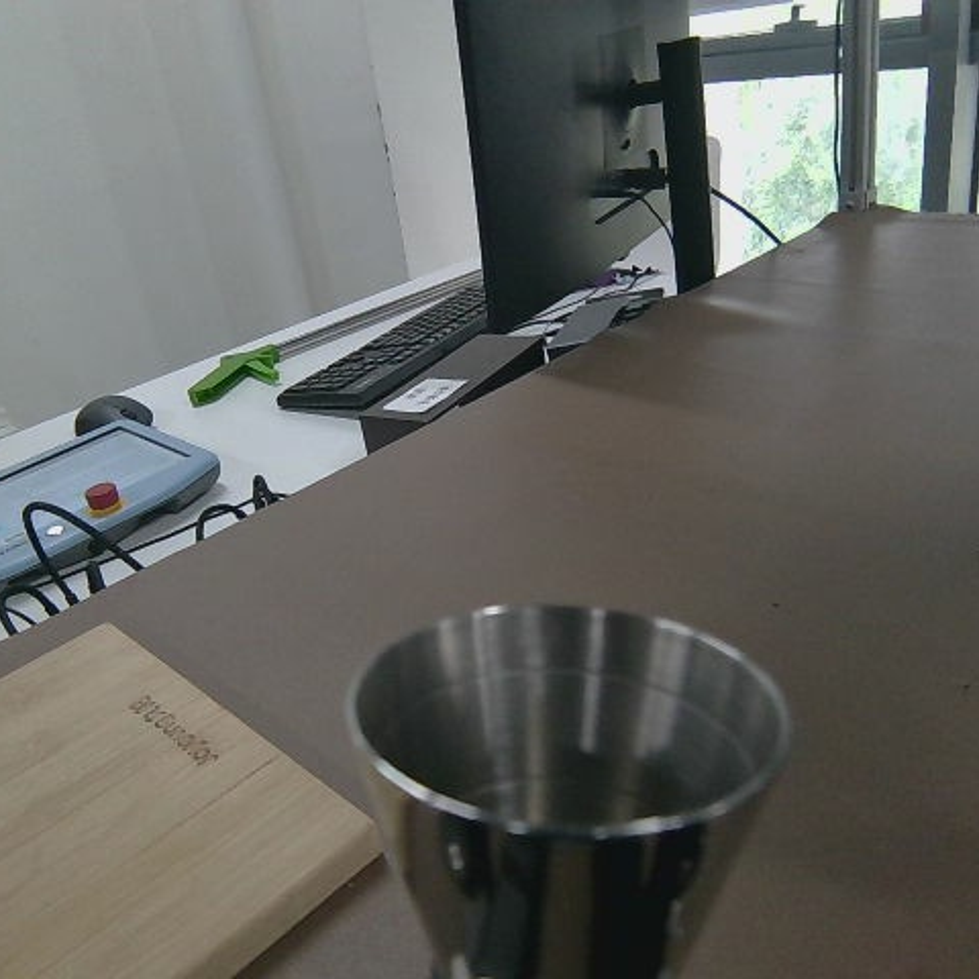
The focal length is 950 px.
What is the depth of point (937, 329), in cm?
77.2
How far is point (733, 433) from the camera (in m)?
0.659
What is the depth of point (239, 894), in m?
0.343
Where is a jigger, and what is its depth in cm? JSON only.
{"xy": [572, 765], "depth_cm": 16.4}
